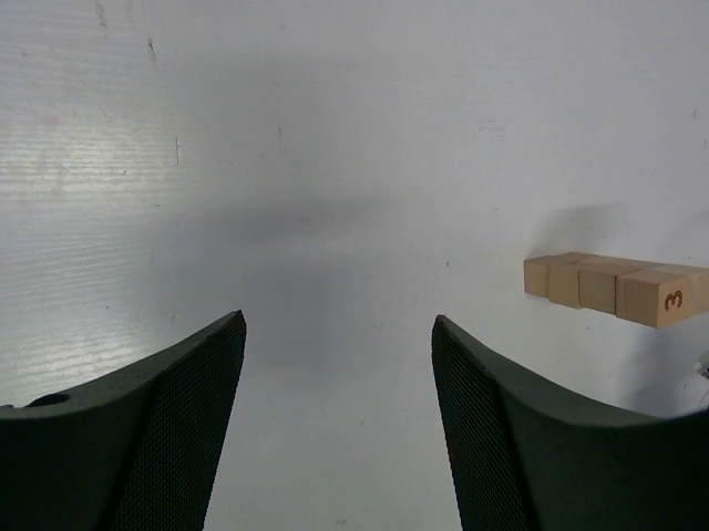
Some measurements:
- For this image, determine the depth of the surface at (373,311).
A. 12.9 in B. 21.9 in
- A
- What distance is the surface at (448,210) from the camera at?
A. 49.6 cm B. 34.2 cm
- B
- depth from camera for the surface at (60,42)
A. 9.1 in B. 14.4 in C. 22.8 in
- A
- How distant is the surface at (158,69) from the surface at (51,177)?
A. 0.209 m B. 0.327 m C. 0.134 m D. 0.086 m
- D
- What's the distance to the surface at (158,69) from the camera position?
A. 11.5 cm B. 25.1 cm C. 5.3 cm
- B
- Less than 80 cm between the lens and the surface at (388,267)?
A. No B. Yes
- B
